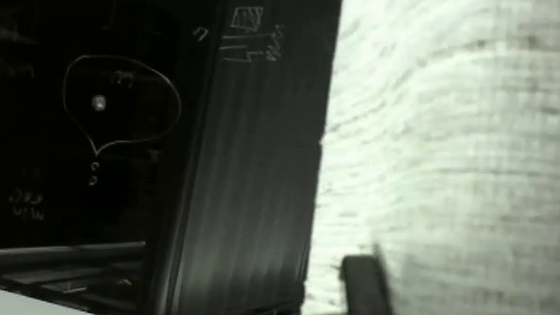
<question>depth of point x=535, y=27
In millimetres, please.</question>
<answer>127 millimetres</answer>
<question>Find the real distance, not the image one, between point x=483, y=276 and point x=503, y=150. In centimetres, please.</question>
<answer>2.3 centimetres</answer>
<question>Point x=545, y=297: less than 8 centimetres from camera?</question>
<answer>no</answer>
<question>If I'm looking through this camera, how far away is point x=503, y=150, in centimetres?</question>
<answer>12.4 centimetres</answer>
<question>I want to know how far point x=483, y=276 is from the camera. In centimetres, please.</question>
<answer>12.0 centimetres</answer>
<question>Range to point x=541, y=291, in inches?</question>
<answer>4.6 inches</answer>
